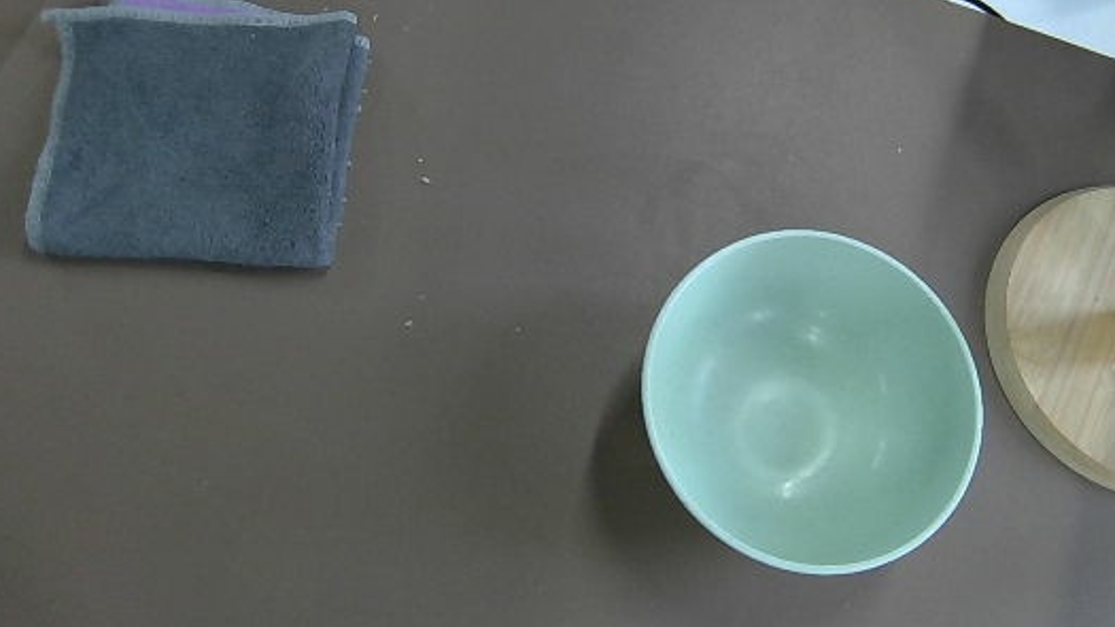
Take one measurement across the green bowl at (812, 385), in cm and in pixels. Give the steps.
Actual size ≈ 13.4 cm
Edge pixels: (685, 276), (938, 528)
Size in pixels = √((938 − 685)² + (528 − 276)²) = 357 px
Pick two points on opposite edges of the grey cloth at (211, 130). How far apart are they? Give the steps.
Actual size ≈ 12.6 cm
Edge pixels: (52, 114), (350, 145)
Size in pixels = √((350 − 52)² + (145 − 114)²) = 300 px
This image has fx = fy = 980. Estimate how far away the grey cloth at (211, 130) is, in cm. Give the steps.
Depth = focal length × actual size / size in pixels = 980 × 12.6 / 300 = 41.2 cm
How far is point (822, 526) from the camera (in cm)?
39.1
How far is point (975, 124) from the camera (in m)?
0.494
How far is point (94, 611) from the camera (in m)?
0.371
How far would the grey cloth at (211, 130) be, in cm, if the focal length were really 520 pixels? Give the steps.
Depth = focal length × actual size / size in pixels = 520 × 12.6 / 300 = 21.8 cm
